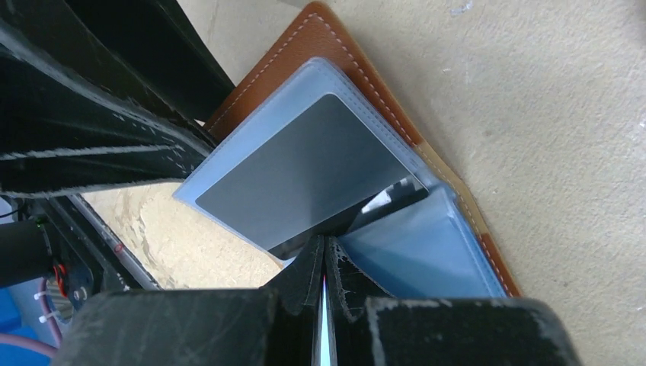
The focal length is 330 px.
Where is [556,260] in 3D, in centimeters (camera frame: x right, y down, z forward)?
(7.6, 2.4, 11.0)

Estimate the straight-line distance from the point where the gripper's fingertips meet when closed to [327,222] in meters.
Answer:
0.015

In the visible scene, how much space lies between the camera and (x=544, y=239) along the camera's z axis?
0.363 feet

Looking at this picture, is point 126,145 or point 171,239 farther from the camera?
point 171,239

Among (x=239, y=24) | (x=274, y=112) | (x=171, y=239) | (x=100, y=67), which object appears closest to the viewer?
(x=100, y=67)

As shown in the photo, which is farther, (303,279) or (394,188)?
(394,188)

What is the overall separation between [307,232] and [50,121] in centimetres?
9.7

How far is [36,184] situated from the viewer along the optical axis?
11.0cm

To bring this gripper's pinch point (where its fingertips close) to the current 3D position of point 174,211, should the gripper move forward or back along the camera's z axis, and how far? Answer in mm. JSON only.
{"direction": "forward", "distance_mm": 86}

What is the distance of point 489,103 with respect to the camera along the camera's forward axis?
0.114 metres

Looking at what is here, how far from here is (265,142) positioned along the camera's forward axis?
0.117 metres

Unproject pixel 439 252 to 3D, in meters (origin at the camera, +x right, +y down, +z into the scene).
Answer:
(0.040, 0.023, 0.119)

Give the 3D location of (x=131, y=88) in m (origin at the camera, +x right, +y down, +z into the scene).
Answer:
(-0.055, -0.028, 0.092)

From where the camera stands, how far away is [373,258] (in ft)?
0.437

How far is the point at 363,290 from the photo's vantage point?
84 millimetres

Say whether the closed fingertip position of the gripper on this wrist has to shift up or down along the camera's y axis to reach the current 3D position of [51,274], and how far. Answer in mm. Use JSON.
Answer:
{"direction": "down", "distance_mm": 65}

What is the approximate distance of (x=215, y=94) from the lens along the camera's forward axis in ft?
0.466

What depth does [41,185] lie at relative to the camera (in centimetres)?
11.0

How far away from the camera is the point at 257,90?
0.411 ft

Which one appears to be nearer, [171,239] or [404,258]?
[404,258]

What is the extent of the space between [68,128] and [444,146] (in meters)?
0.127

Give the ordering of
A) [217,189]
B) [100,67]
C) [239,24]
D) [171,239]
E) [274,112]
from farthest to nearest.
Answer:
[171,239], [239,24], [217,189], [274,112], [100,67]

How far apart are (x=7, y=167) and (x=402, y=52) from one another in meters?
0.140

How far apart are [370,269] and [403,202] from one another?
32 mm

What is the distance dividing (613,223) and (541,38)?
2.41 inches

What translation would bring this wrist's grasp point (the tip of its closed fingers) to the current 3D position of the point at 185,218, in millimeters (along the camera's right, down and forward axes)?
(-97, -5, 79)

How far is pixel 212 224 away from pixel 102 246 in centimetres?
18.1
